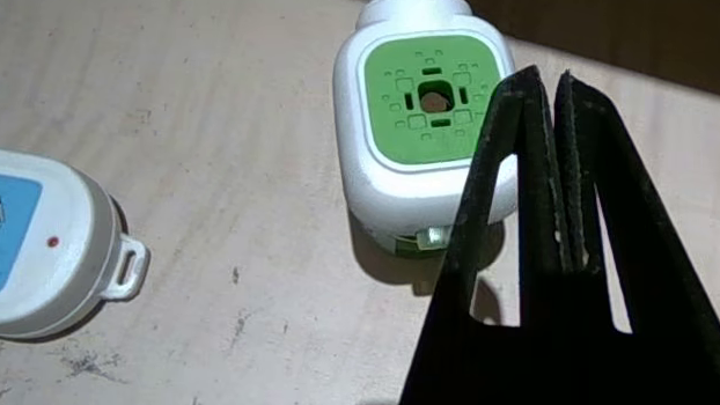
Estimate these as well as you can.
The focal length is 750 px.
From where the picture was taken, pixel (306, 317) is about 25.8 centimeters away.
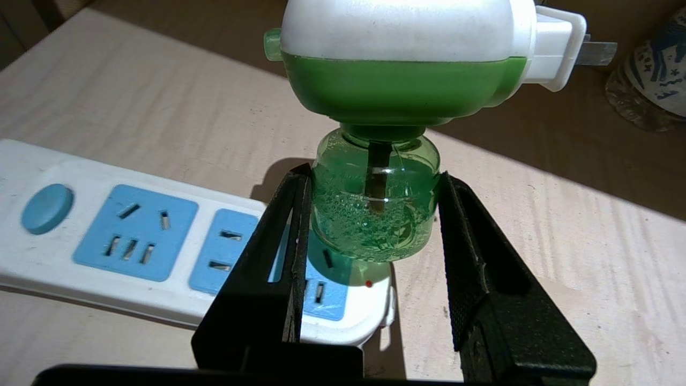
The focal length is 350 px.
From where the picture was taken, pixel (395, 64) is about 8.2 centimeters away.
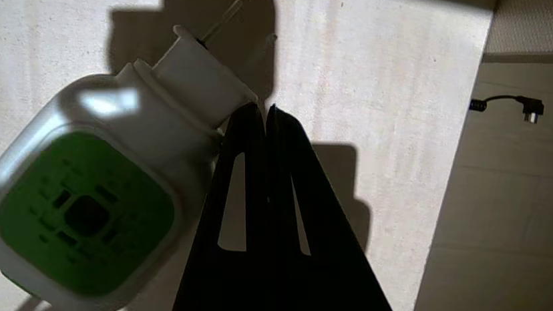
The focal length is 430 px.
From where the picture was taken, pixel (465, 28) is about 20.0 centimeters away.
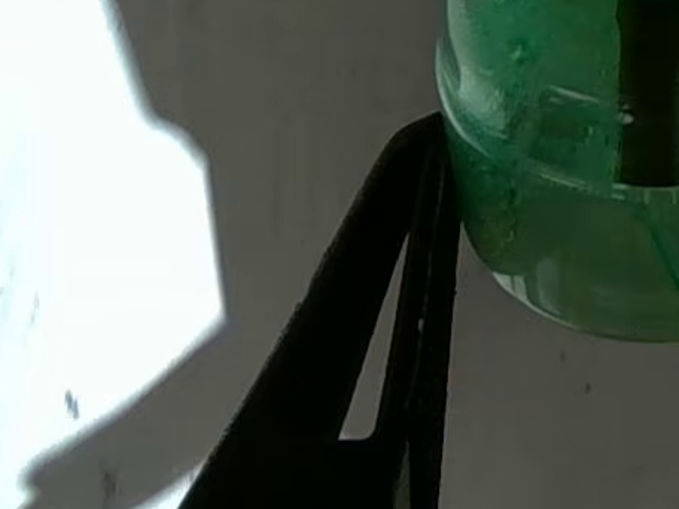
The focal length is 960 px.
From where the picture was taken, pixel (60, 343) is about 17.6 centimeters away.
